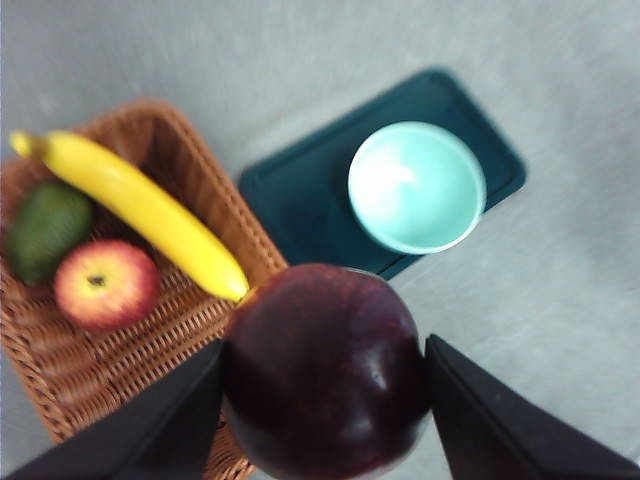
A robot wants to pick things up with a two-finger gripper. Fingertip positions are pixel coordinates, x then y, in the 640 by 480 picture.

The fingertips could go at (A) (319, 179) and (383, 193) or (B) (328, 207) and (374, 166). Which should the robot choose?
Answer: A

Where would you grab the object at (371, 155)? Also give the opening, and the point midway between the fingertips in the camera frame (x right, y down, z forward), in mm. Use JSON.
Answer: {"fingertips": [[401, 196], [488, 202]], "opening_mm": 86, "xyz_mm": [112, -39, 432]}

